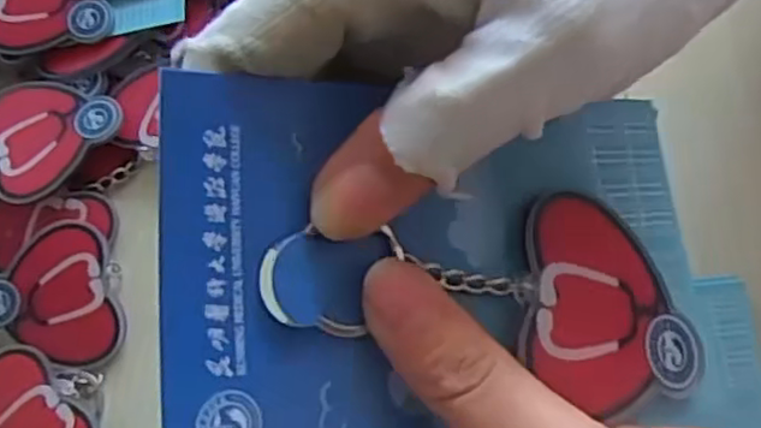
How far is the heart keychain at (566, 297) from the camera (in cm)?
17.0
